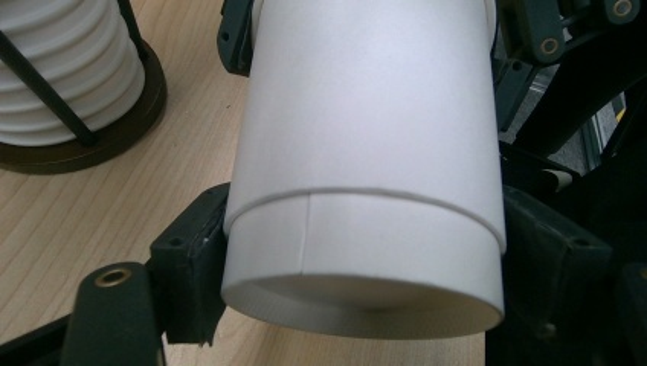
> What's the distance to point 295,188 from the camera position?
About 60 mm
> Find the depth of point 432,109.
About 64 mm
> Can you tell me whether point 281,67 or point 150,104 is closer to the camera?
Point 281,67
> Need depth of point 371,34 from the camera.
About 67 mm
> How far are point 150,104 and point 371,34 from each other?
About 162 mm
